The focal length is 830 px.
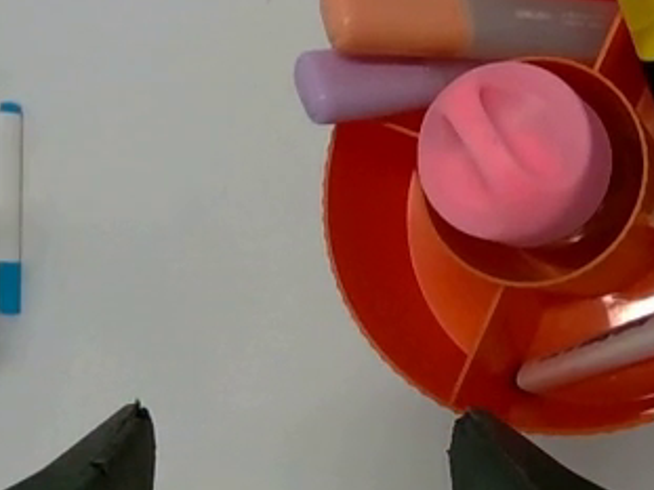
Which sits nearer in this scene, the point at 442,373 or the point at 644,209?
the point at 644,209

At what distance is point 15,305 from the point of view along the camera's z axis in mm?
471

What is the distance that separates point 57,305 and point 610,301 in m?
0.299

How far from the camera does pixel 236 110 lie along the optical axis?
1.354 ft

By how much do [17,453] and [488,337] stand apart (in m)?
0.322

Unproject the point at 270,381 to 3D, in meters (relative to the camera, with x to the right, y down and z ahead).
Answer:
(-0.027, 0.065, 0.392)

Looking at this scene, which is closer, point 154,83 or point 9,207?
point 154,83

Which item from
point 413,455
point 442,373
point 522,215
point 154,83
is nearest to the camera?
point 522,215

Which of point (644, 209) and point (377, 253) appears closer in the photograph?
point (644, 209)

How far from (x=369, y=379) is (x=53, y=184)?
0.220m

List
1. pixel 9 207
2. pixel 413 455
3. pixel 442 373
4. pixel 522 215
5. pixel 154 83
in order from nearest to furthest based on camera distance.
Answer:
pixel 522 215 < pixel 442 373 < pixel 413 455 < pixel 154 83 < pixel 9 207

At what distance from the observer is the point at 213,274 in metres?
0.412

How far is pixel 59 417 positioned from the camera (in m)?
0.452

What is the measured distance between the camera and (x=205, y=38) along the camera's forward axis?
16.74 inches

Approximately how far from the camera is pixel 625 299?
29.3cm

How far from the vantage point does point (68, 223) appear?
45.9 centimetres

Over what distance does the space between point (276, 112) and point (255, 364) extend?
121mm

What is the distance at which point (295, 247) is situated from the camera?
0.391m

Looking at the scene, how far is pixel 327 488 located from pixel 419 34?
0.708 feet

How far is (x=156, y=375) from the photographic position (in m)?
0.423

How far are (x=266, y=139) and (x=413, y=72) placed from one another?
0.504ft

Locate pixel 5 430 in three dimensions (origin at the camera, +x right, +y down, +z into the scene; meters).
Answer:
(-0.187, 0.107, 0.471)

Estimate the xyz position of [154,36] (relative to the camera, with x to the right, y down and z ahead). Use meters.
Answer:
(-0.091, -0.109, 0.441)
